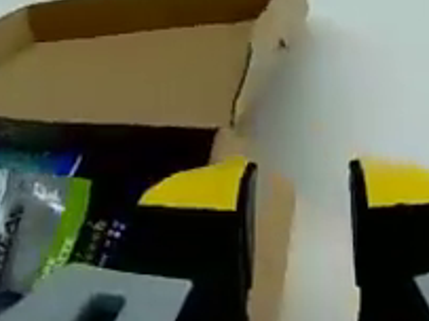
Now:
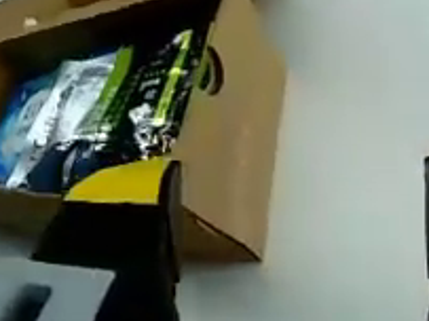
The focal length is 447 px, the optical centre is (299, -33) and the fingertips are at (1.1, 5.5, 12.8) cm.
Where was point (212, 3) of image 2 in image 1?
[196, 145]
